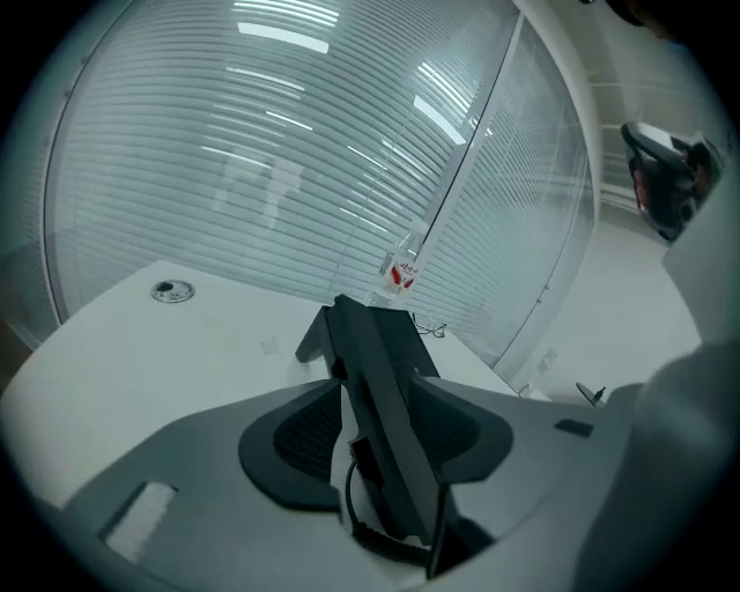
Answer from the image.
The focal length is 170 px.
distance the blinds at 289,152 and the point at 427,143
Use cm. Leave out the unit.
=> 29.3
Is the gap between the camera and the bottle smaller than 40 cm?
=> yes
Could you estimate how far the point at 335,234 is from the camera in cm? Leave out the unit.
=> 34.3
